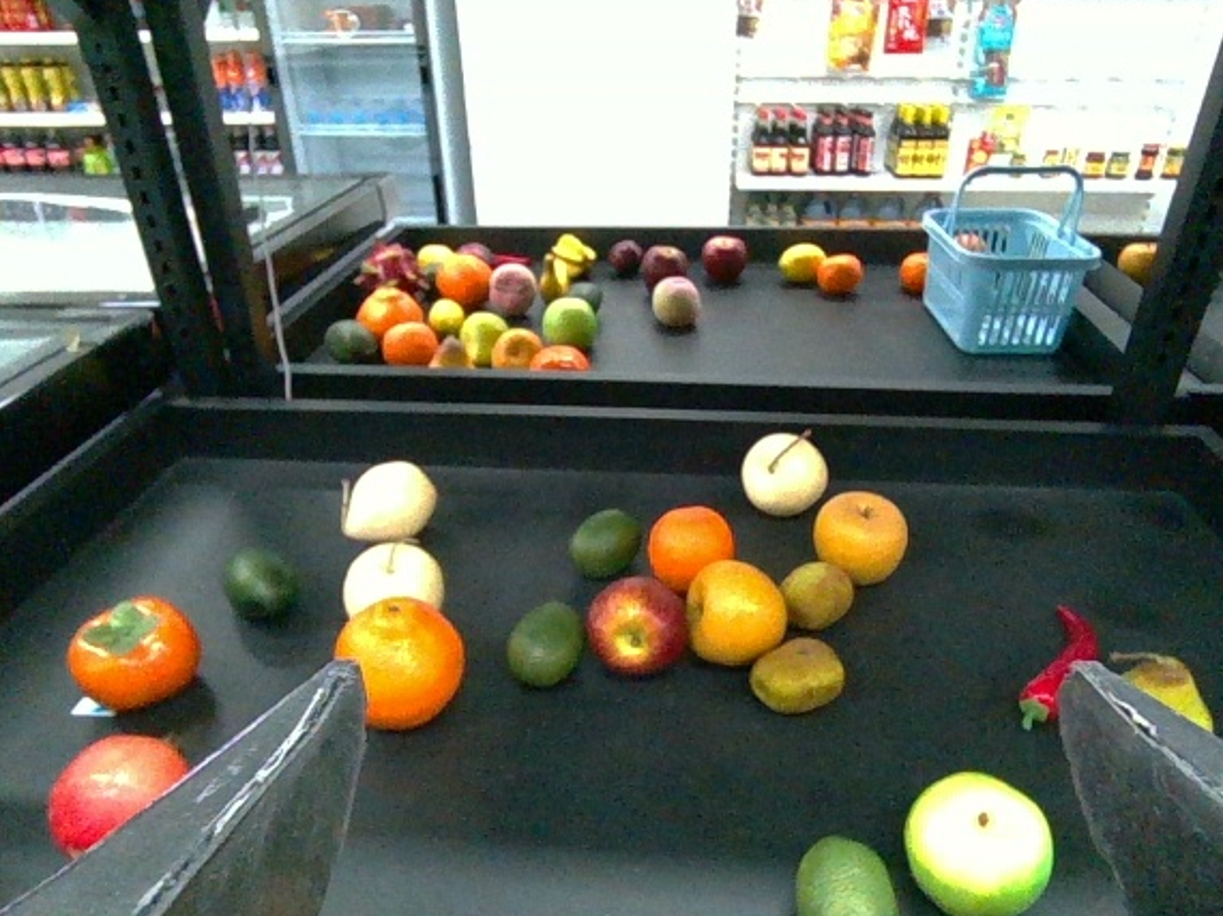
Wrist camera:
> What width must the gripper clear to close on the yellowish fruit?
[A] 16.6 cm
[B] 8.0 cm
B
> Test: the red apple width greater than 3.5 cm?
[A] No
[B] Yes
B
